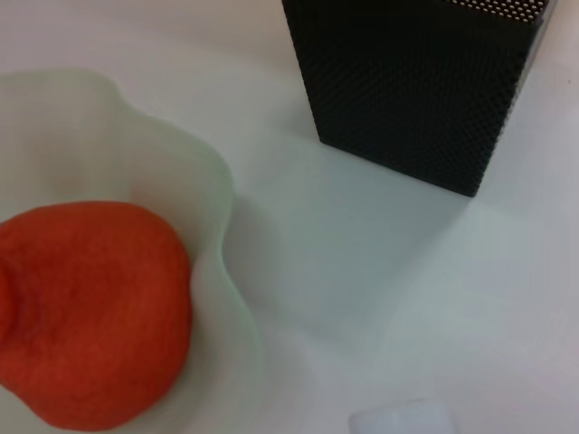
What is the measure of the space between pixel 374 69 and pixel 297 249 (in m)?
0.090

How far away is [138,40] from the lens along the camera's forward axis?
28.9 cm

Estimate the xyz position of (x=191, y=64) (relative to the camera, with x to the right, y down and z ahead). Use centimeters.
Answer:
(-4.6, -7.8, 27.7)

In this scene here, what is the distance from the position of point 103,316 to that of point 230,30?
0.164 meters

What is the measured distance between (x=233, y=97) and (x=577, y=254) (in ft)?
0.536

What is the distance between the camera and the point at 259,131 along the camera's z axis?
25.8cm

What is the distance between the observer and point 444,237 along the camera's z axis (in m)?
0.225

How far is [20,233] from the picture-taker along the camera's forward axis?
0.199m

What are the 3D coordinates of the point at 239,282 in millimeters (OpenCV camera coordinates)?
(-19, 27, 236)

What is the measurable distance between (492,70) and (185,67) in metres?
0.170

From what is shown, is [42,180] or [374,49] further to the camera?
[42,180]

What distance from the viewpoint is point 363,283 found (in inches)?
8.86

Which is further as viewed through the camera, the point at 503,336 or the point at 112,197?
the point at 112,197

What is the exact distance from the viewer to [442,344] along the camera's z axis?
0.212 m

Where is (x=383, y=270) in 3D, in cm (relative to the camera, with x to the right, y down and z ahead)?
(4.1, 2.1, 22.5)

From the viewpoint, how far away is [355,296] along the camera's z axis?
224mm

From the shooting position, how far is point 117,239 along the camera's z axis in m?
0.196

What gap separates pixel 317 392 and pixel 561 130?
14.6cm

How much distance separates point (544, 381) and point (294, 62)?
0.173 meters

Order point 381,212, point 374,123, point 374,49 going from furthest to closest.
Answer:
1. point 381,212
2. point 374,123
3. point 374,49

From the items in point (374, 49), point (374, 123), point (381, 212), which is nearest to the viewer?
point (374, 49)

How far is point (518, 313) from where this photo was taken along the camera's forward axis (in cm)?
21.0

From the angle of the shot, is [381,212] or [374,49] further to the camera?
[381,212]
